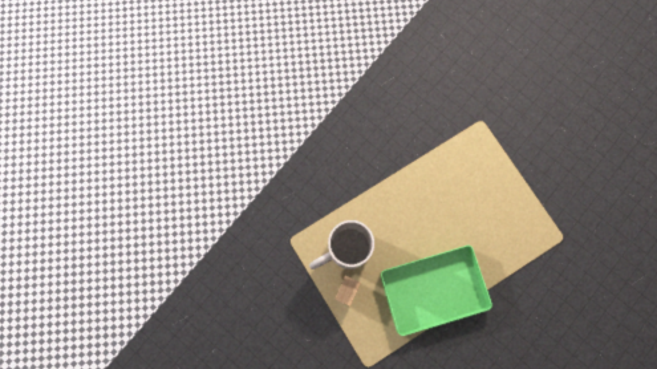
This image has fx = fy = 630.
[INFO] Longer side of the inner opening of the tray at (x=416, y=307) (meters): 0.147
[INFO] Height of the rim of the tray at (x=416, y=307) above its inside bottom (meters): 0.029
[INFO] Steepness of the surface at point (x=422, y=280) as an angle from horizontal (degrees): 0
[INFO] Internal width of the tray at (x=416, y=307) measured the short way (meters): 0.099
